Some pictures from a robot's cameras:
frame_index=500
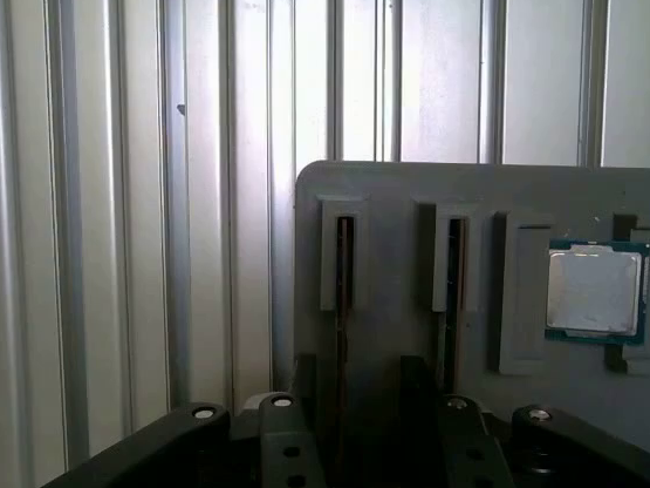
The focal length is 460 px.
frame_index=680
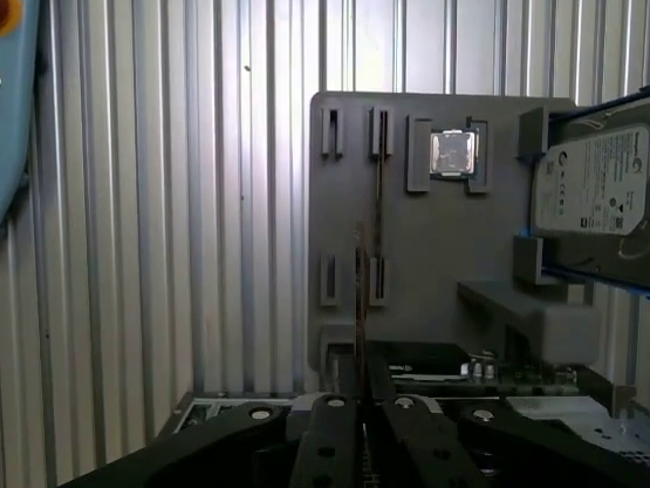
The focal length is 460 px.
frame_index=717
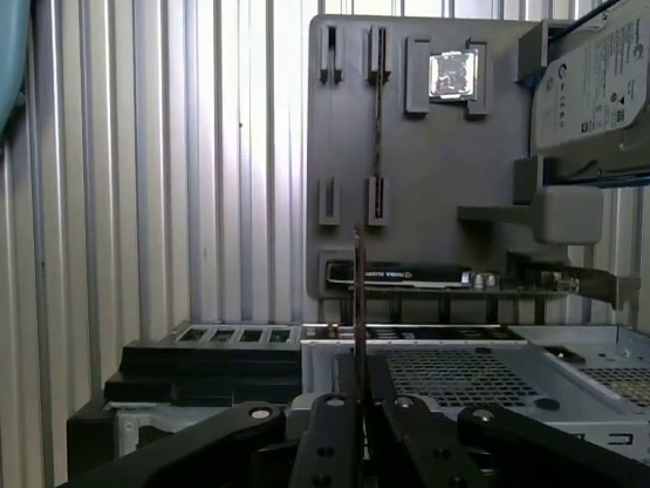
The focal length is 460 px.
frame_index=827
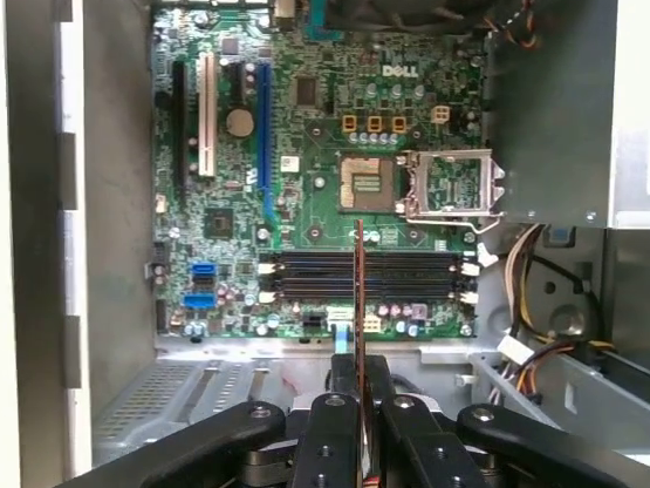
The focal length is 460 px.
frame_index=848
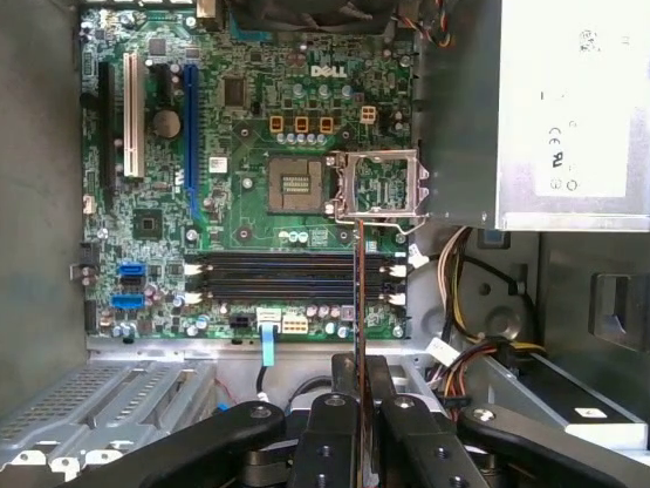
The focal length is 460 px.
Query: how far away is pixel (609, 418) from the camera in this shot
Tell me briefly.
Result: It's about 22.5 centimeters away.
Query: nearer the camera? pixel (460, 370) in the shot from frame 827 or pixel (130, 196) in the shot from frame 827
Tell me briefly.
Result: That would be pixel (130, 196) in the shot from frame 827.
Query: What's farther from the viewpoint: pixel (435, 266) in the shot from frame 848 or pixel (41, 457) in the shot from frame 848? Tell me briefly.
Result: Pixel (435, 266) in the shot from frame 848, by depth.
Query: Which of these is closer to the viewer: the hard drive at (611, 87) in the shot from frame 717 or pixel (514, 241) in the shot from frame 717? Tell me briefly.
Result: It's the hard drive at (611, 87) in the shot from frame 717.
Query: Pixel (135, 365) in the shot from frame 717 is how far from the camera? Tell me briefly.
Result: Close to 22.1 centimeters.
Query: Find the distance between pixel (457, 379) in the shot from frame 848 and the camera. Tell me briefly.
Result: Depth: 34.0 centimeters.
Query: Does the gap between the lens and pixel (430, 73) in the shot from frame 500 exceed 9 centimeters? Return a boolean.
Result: true
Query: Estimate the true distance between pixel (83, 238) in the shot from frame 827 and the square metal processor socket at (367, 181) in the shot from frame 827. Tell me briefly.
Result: Somewhere around 20.8 centimeters.
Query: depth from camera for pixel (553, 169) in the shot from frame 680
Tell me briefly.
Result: Approximately 31.7 centimeters.
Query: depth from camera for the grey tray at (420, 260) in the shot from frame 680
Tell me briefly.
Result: 35.3 centimeters or so.
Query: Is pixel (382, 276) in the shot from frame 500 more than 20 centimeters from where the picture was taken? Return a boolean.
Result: false
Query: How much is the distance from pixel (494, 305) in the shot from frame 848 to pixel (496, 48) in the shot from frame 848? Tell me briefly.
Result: My estimate is 22.0 centimeters.
